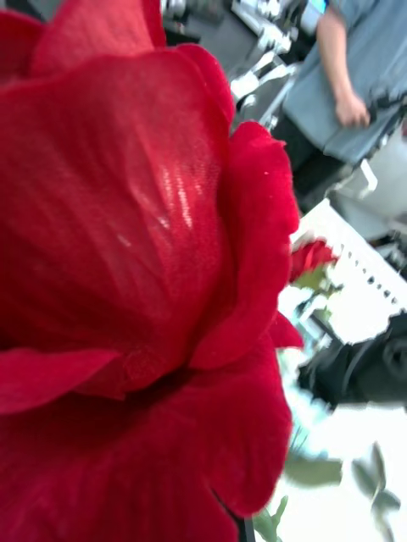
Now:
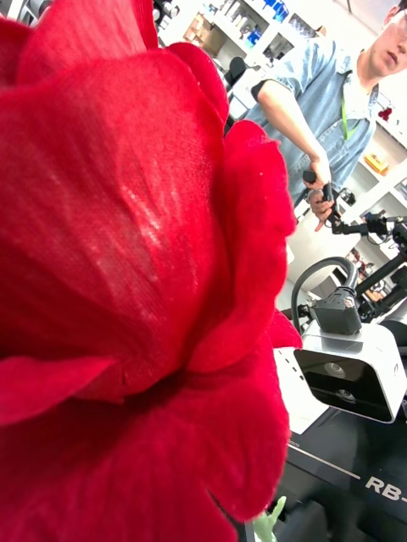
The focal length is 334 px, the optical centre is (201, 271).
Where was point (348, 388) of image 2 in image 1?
out of view
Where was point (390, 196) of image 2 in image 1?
out of view
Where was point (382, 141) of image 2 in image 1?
out of view
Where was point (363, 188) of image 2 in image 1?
out of view
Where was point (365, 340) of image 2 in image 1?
out of view
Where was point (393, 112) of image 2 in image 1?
out of view
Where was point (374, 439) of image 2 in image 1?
out of view
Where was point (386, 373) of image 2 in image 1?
out of view
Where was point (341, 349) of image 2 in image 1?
out of view
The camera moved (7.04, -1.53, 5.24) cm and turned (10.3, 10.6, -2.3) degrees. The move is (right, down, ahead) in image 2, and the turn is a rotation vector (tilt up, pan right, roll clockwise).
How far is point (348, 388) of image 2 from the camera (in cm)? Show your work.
Match in image 1: out of view, so can't triangulate
Depth by eye ~ 14.4 cm
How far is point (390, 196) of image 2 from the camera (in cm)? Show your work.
Match in image 1: out of view, so can't triangulate
Depth by eye ~ 448.9 cm
